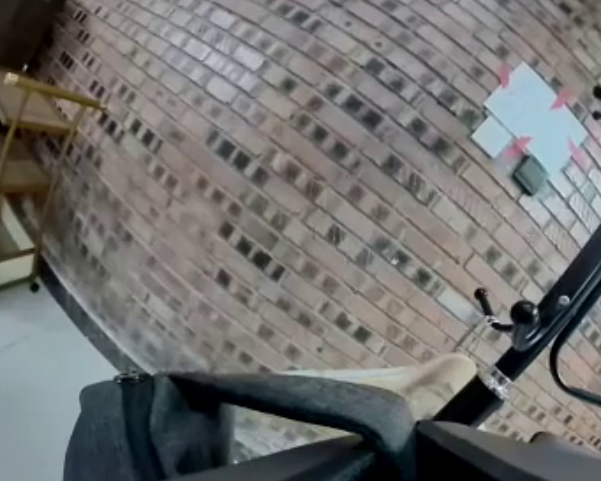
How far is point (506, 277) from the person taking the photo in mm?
611

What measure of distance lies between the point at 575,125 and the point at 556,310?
0.779 m

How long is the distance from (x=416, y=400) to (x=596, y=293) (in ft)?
2.374

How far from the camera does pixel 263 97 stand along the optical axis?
2.580 ft

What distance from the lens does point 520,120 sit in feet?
1.903

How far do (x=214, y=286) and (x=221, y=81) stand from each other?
0.615 m

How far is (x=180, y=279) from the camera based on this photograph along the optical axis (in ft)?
2.941

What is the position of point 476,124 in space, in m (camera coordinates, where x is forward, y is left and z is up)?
(0.622, -0.454, 0.352)

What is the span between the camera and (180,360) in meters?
0.934

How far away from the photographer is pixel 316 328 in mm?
781

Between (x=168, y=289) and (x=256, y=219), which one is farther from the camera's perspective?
(x=168, y=289)

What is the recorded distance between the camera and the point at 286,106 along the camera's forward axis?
30.25 inches

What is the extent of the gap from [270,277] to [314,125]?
1.446ft

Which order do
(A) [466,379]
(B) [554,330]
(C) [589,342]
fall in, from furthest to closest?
1. (C) [589,342]
2. (A) [466,379]
3. (B) [554,330]

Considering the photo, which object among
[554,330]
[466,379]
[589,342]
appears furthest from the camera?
[589,342]

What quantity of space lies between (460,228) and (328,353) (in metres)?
0.547

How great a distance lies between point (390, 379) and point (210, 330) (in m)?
0.721

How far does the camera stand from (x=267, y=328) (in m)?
0.824

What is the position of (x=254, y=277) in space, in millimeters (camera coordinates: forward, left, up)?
(822, 137, -106)

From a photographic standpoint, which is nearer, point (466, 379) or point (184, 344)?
point (466, 379)

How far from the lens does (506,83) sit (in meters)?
0.587

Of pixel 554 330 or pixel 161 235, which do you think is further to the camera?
pixel 161 235

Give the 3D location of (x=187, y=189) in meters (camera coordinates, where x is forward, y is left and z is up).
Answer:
(0.866, 0.347, 0.159)
